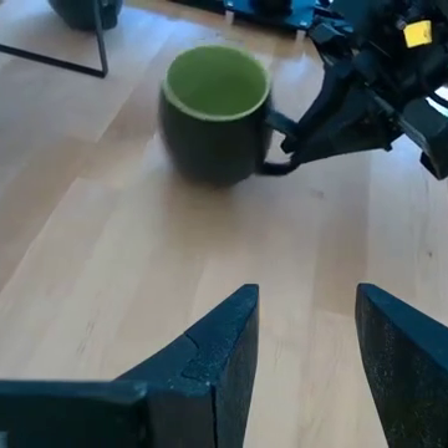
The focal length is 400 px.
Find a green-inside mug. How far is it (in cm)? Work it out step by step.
Position in the image: (217, 132)
Endpoints: (212, 46), (218, 184)
Apparent span = sqrt((218 - 212)**2 + (184 - 46)**2) = 138 px
True span ~ 11.7 cm
Depth = focal length * true span / apparent span = 400 * 11.7 / 138 = 33.9 cm
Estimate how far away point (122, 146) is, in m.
0.407
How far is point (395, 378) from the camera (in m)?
0.080
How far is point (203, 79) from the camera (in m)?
0.349
